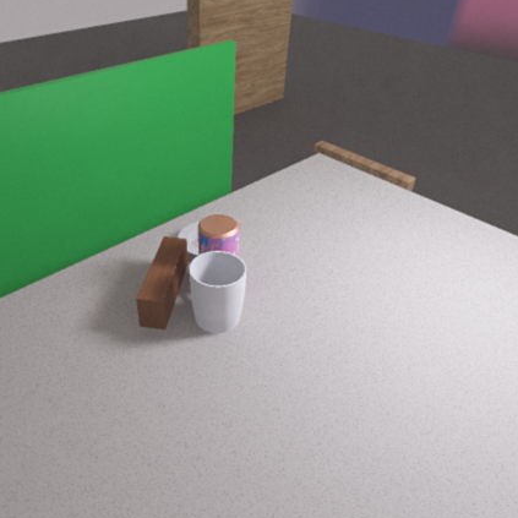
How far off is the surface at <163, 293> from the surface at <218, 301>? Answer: 9.0 centimeters.
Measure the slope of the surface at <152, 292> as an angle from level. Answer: 0 degrees.
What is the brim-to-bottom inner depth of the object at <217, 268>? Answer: 9.4 centimeters.
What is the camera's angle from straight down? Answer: 53 degrees.
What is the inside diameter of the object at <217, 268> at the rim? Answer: 8.0 centimeters.
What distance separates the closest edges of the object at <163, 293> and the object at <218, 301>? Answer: 2.9 centimeters.
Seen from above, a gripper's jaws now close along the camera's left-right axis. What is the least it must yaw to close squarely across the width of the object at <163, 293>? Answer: 3 degrees.
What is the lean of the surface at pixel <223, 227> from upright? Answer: 89 degrees.
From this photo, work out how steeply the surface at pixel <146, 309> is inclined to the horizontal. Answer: 90 degrees.
